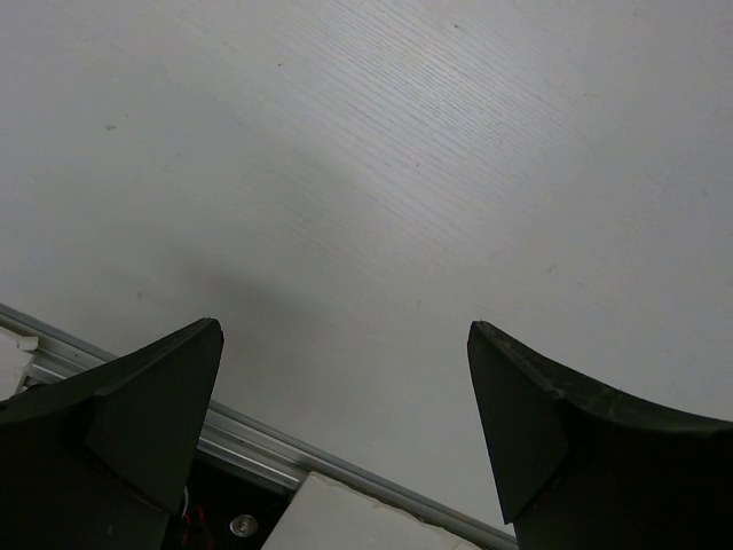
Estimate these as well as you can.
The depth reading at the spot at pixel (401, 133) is 11.1 inches.
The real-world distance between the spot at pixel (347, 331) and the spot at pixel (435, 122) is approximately 5.9 inches.
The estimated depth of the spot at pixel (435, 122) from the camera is 11.2 inches.
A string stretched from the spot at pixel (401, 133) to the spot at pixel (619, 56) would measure 5.8 inches.
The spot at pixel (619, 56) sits 11.2 inches from the camera.
